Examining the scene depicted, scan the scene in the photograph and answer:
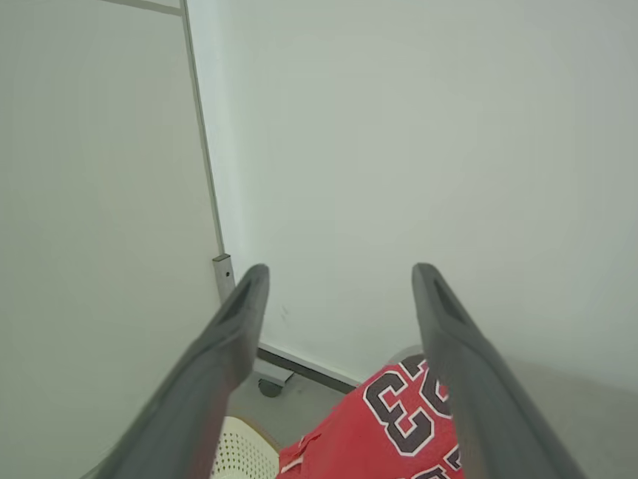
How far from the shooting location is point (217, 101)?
822mm

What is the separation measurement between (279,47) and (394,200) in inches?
14.84

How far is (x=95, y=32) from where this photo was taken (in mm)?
596

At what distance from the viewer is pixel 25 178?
533 mm

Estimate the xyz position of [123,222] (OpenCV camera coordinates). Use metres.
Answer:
(-0.356, -0.030, 0.663)

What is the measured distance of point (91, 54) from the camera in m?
0.59

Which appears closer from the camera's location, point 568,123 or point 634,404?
point 634,404

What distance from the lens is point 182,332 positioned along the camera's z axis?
0.80 m

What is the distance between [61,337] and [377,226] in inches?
23.14

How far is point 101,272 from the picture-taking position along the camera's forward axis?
0.64 m

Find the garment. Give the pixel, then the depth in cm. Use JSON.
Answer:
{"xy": [372, 442], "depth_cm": 30.7}

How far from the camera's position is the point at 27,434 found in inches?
21.70

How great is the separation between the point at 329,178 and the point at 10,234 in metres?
0.53

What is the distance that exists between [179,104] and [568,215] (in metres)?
0.73

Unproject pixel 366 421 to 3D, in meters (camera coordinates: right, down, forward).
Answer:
(0.045, 0.171, 0.319)

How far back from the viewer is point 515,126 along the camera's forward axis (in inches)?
21.19

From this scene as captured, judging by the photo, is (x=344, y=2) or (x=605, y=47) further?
(x=344, y=2)

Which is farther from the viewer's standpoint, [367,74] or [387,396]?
[367,74]
